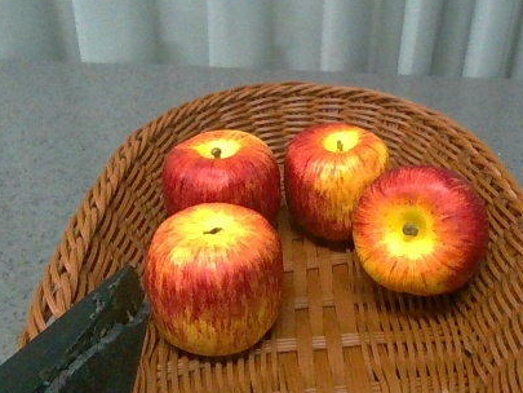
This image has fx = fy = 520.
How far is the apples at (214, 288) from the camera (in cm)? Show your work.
True size ~ 7.3 cm
Edge pixels: (214, 203), (214, 356)
Size in the image = 356 - 203 = 153 px
Depth = focal length * true size / size in the image = 520 * 7.3 / 153 = 24.8 cm
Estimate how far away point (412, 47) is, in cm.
64.9
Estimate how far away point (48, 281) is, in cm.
22.5
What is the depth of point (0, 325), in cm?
28.5
